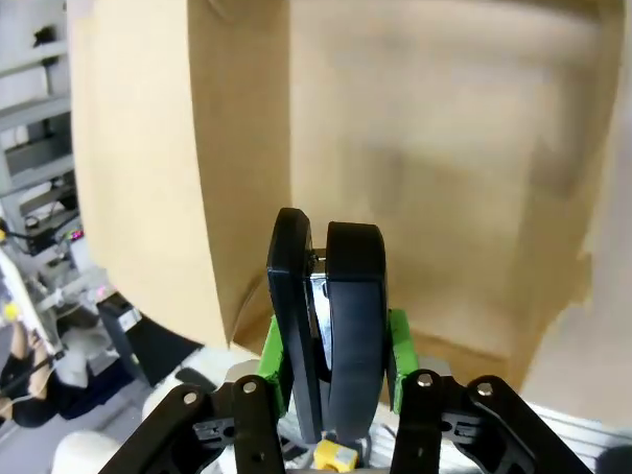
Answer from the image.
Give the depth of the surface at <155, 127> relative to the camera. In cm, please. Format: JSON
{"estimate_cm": 19.3}
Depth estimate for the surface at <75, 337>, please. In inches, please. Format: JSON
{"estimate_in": 72.6}
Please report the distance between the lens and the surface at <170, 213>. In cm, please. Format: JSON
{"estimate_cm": 21.8}
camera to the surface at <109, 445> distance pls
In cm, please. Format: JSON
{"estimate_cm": 33.4}
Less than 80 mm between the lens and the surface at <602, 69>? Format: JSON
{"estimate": false}
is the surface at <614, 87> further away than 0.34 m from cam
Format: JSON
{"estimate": false}
